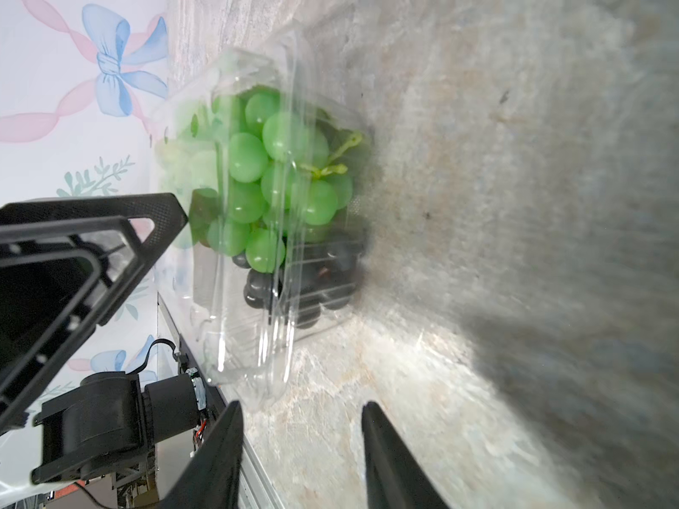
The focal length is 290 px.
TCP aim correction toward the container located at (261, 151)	0.9 inches left; 2.8 inches up
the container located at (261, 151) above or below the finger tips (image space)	above
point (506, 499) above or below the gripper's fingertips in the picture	below
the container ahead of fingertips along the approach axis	2.4 inches
